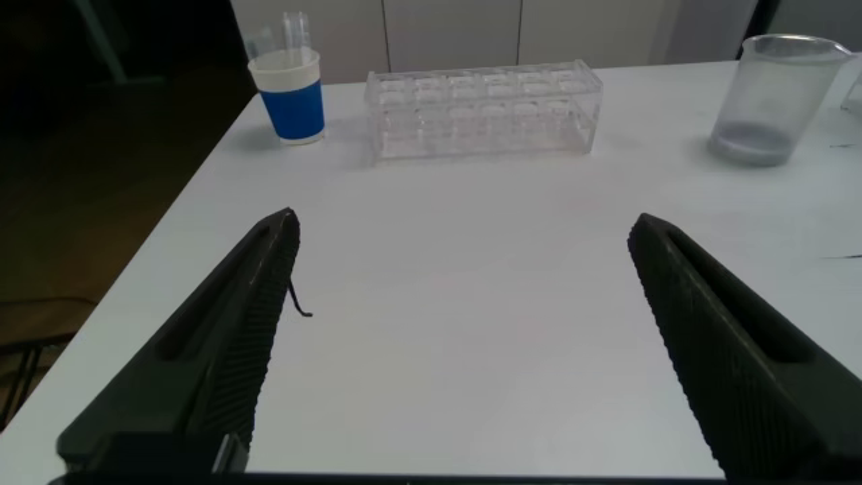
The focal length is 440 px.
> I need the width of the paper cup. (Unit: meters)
About 0.064 m, judging by the image.
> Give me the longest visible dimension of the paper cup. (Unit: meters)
I'd say 0.102 m.
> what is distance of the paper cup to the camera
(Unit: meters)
0.462 m.
